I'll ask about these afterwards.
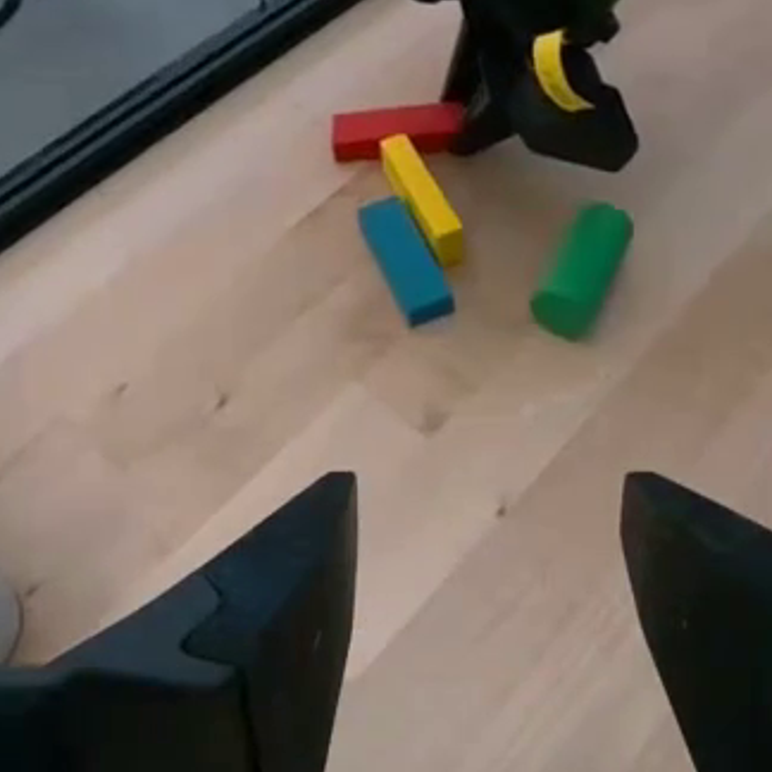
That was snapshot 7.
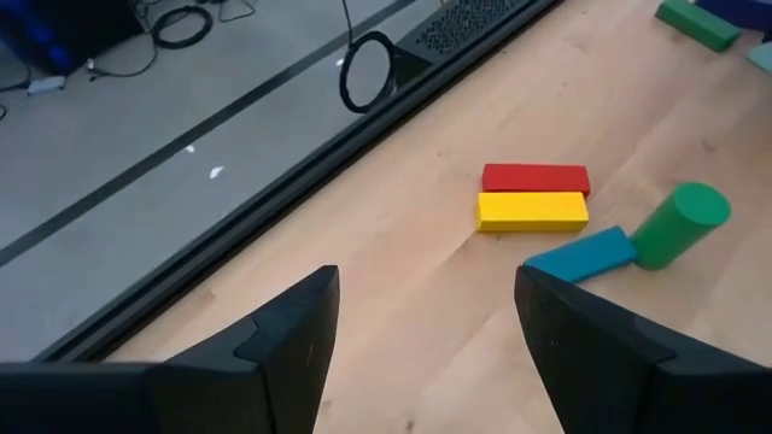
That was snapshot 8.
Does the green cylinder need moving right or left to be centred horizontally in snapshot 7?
Left
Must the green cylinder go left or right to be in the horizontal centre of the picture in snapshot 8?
Left
